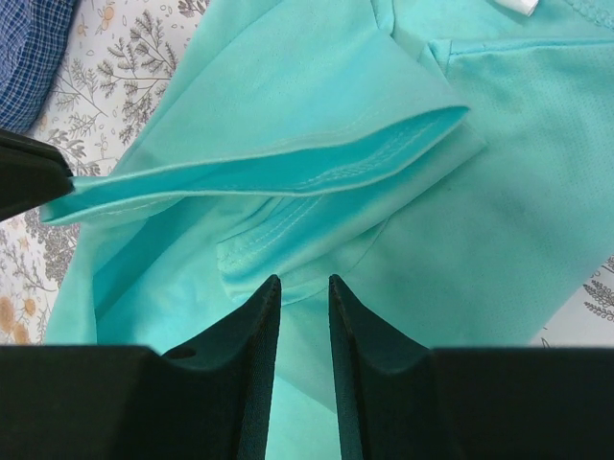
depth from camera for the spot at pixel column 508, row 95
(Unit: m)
0.166 m
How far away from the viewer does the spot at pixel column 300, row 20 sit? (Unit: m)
0.207 m
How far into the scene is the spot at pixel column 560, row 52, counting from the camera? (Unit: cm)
15.1 cm
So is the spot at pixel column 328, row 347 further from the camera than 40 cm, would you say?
no
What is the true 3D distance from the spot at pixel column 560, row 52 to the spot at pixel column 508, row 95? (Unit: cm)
2.3 cm
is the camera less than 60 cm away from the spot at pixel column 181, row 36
yes
